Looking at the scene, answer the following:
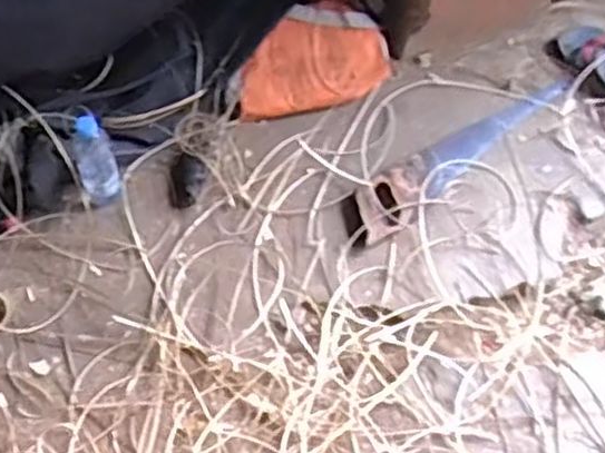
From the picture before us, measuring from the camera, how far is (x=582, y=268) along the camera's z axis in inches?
60.23

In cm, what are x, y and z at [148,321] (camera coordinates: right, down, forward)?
(-26.8, 16.5, 140.9)

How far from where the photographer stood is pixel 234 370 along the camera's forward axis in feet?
4.496

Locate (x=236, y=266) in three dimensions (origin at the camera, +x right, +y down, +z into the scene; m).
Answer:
(-0.118, 0.071, 1.446)

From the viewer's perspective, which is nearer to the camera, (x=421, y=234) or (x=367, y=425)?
(x=367, y=425)

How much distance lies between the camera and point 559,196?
5.075 feet

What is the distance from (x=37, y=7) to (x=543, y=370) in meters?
1.019

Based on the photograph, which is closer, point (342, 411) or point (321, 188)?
point (342, 411)

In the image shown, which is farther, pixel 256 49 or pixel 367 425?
pixel 256 49

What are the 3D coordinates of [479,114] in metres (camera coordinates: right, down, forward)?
(0.326, -0.211, 1.628)

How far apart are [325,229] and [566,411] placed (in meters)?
0.488

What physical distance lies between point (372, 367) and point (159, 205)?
47.6 cm

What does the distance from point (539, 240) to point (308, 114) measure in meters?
0.470

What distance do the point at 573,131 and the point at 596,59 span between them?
0.460 ft

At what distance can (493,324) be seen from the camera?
1.465m

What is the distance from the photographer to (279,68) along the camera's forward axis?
1.578 meters

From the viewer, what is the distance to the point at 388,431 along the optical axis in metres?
1.360

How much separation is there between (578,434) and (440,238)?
38.3 centimetres

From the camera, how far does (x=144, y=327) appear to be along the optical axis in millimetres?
1384

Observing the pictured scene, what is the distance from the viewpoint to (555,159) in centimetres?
158.8

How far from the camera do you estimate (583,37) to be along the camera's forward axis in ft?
5.480
